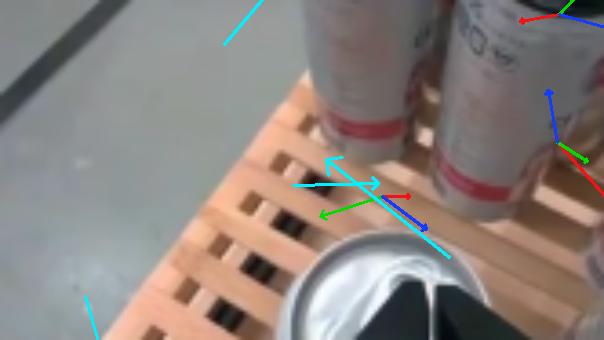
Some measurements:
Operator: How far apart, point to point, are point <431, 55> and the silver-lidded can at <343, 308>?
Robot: 126 mm
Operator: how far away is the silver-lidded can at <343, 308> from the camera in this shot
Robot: 155 mm
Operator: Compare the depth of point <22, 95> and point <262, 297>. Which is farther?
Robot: point <22, 95>
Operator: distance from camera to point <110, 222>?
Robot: 1428 mm
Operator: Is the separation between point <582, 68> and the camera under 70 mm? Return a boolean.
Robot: false
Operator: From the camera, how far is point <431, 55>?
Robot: 240 mm
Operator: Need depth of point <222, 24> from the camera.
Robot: 1677 mm
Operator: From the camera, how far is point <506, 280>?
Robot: 276 mm
